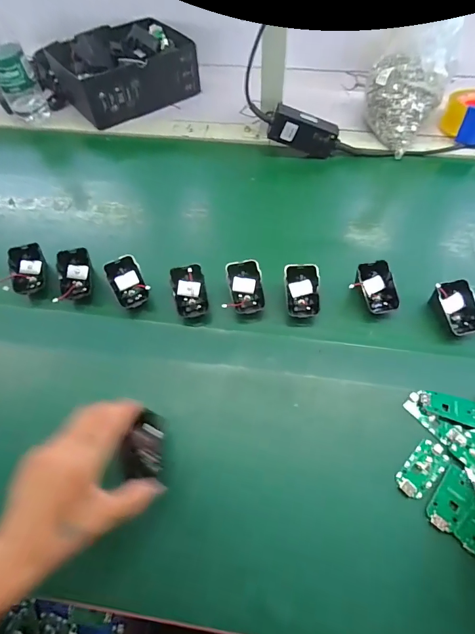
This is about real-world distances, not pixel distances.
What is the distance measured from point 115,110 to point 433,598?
855 mm

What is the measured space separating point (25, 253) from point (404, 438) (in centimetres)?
53.7

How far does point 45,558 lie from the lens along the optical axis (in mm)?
277

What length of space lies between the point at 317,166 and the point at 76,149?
49.0 centimetres

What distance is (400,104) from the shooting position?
623 millimetres

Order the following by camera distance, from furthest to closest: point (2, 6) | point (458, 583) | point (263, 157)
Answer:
point (2, 6) > point (263, 157) > point (458, 583)

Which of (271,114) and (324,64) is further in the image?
(324,64)

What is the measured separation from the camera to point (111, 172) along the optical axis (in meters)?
0.706

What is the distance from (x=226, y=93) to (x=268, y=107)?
20.4 cm

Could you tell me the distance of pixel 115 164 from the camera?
2.328ft

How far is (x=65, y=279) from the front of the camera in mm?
506

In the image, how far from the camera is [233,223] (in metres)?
0.736

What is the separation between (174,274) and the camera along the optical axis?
1.574 ft

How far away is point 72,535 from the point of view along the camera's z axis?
0.288 meters

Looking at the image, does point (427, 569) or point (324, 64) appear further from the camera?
point (324, 64)

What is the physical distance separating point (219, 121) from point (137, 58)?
0.200 metres

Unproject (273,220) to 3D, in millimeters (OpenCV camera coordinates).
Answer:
(74, -195, 741)

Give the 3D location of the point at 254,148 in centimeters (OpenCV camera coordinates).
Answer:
(3.3, -32.4, 70.3)

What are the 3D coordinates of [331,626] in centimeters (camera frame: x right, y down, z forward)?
(8.8, 28.9, 34.1)

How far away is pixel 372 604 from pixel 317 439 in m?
0.153

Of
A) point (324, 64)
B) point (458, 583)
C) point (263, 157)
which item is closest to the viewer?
point (458, 583)

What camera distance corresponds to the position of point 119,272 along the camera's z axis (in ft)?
1.618

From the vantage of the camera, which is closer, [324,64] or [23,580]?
[23,580]
